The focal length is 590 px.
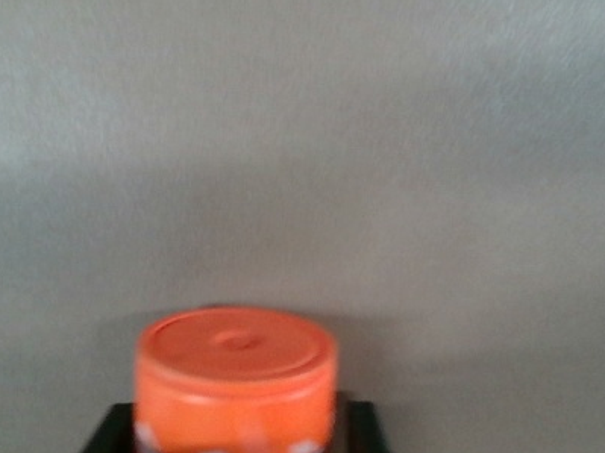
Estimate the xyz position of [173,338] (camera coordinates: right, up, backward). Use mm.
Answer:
(-30, -26, -135)

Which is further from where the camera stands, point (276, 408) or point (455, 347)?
point (455, 347)

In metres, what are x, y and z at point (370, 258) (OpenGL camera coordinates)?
(0.017, -0.008, -0.151)

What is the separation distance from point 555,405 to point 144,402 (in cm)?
10.5

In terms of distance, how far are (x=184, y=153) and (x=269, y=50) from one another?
1.31 inches

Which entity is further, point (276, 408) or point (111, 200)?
point (111, 200)

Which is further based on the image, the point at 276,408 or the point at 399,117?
the point at 399,117

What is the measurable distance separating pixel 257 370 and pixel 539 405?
0.261 feet

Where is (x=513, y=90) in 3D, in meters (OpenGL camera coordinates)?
(0.050, 0.033, -0.141)

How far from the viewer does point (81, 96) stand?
145 mm

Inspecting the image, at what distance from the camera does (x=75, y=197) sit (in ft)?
0.49

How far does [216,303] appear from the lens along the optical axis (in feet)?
0.51

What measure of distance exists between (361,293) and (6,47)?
109mm

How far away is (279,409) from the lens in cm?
12.2

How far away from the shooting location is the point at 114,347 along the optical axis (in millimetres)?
157

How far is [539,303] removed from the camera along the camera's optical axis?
0.496 feet

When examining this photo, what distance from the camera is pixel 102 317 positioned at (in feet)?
0.51

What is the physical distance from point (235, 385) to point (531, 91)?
0.317 ft

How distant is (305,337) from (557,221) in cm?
6.8

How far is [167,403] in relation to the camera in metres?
0.12

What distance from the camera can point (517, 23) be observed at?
13.9 centimetres
